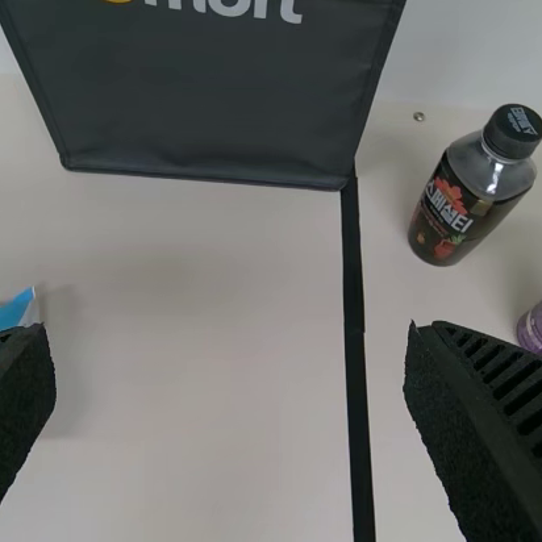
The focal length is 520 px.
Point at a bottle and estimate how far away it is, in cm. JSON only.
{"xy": [483, 174], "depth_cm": 40.3}
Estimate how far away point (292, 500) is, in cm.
40.9
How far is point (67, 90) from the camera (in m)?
0.438
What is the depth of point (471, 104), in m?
0.609
